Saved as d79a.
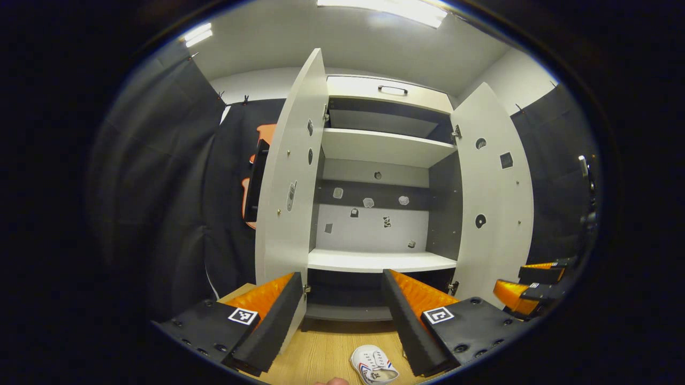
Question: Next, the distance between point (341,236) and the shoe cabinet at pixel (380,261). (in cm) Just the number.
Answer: 24.3

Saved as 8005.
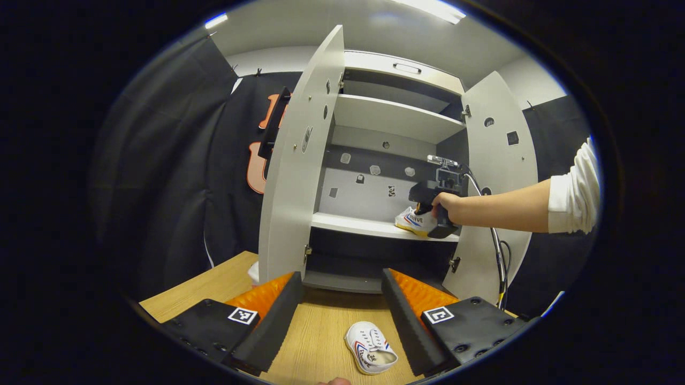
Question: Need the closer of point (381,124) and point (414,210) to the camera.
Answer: point (414,210)

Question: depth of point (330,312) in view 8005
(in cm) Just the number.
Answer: 41.9

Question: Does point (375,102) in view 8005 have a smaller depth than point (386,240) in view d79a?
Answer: yep

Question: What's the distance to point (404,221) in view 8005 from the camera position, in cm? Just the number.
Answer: 51.1

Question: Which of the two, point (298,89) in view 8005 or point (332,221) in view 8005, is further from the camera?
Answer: point (332,221) in view 8005

